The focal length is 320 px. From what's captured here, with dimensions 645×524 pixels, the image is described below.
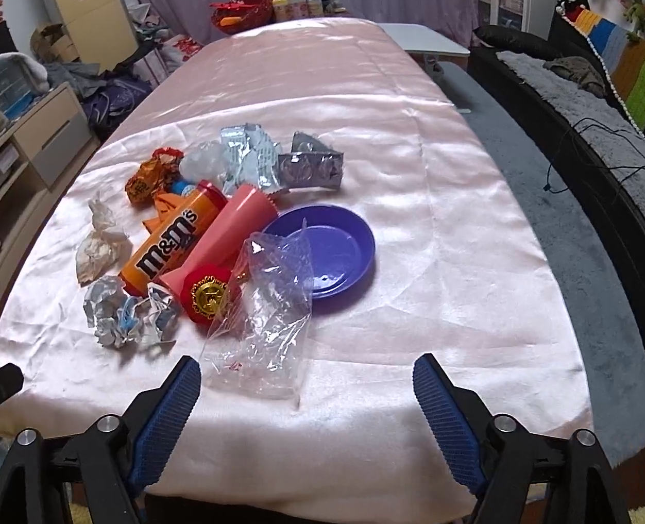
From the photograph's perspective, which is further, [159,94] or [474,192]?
[159,94]

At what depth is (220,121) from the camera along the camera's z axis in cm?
35.9

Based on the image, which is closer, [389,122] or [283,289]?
[283,289]

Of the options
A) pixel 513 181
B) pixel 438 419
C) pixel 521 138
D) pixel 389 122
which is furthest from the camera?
pixel 521 138

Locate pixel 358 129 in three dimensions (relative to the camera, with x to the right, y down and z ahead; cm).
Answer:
(3.8, -13.6, 30.5)

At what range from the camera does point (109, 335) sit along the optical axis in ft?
0.543

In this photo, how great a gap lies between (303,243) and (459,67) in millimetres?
1850

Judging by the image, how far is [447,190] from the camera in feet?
0.779

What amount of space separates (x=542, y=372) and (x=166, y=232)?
25.4 cm

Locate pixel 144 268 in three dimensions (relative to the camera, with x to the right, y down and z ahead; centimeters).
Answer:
(-12.1, 0.3, 19.2)

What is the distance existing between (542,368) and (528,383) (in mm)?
14

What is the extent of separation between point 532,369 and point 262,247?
0.179 meters

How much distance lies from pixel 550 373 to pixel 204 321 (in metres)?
0.208

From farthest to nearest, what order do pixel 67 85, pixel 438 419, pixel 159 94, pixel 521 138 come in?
pixel 67 85 → pixel 521 138 → pixel 159 94 → pixel 438 419

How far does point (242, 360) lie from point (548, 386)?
6.97 inches

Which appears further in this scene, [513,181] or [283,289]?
[513,181]

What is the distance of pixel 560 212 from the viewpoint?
0.721 metres

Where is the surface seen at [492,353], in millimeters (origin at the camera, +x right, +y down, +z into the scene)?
(95, 49, 153)

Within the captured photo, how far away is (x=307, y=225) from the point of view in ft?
0.737

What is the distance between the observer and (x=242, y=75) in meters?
0.477

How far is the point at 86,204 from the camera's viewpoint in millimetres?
302

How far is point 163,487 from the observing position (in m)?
0.133

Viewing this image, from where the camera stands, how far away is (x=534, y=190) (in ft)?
2.569
